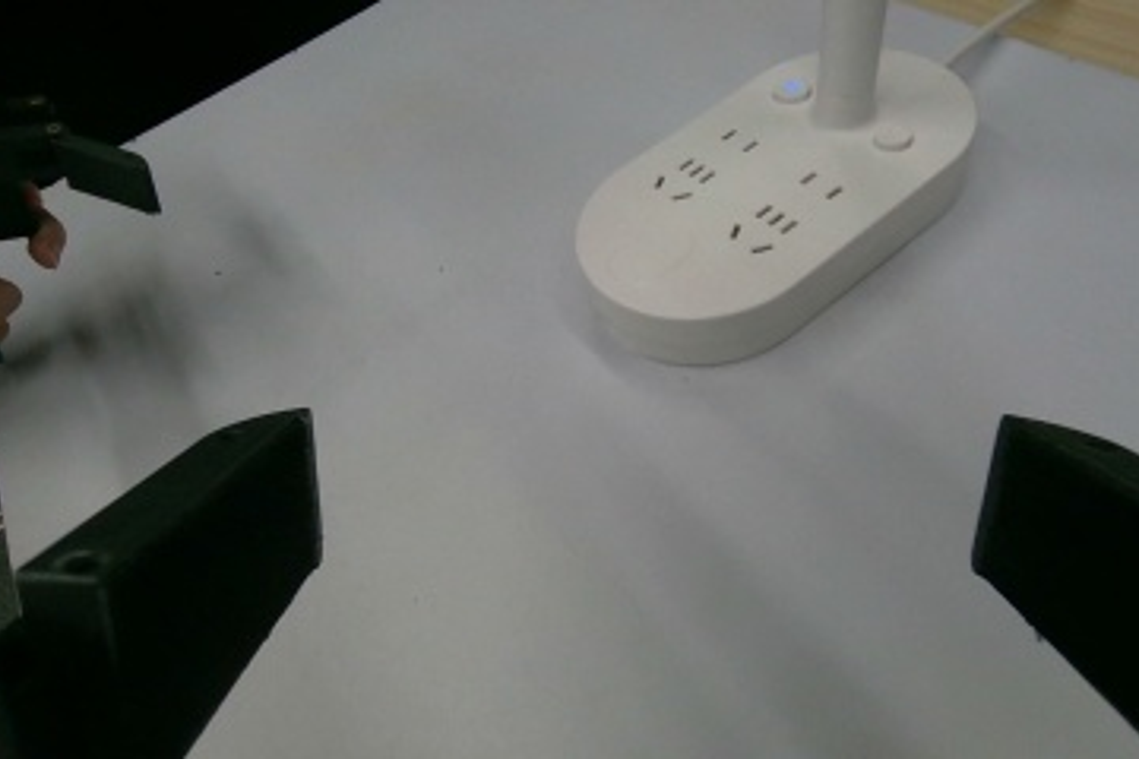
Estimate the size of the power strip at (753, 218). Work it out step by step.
Real size ≈ 17.7 cm
Endpoints: (602, 320), (960, 82)
Apparent size = sqrt((960 - 602)^2 + (320 - 82)^2) = 430 px
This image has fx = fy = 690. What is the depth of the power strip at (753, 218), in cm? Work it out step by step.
Depth = focal length * real size / apparent size = 690 * 17.7 / 430 = 28.4 cm
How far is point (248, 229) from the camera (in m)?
0.382
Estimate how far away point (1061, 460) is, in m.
0.078
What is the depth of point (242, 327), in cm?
33.7
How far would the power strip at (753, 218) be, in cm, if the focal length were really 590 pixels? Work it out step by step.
Depth = focal length * real size / apparent size = 590 * 17.7 / 430 = 24.3 cm
